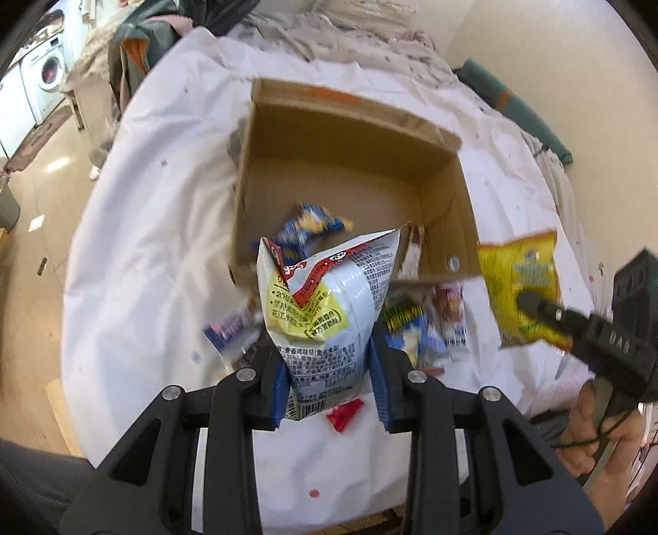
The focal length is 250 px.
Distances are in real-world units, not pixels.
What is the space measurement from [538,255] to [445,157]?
222mm

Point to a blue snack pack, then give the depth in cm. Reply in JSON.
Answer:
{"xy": [313, 224], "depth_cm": 25.9}

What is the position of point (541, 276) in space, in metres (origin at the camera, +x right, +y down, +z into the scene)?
(0.153, 0.009, 0.136)

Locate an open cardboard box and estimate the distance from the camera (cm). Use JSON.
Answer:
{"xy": [357, 136], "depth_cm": 27.7}

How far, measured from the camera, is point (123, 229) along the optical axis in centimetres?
24.2

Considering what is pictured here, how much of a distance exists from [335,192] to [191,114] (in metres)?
0.30

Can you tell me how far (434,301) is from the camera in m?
0.32

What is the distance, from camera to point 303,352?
3.31 inches

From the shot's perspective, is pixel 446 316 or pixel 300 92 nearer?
pixel 446 316

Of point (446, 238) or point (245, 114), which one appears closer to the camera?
point (446, 238)

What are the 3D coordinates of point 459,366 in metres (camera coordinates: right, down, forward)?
(0.168, 0.134, 0.282)

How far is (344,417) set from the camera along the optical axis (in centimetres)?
21.7

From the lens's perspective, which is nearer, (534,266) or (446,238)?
(534,266)

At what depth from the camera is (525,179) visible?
0.57 meters

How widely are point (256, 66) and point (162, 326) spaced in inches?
24.83

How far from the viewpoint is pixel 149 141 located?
10.67 inches

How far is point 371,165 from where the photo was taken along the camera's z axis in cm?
33.6

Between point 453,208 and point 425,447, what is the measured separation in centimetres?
32.5

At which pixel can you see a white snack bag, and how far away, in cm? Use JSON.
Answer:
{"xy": [325, 296], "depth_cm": 9.2}

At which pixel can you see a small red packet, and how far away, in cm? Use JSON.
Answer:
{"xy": [344, 414], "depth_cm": 21.9}

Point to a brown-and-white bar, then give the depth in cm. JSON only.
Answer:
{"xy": [413, 251], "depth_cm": 33.1}

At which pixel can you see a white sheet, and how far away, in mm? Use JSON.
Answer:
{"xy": [156, 231], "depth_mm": 255}

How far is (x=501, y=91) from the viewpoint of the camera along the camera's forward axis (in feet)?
2.82
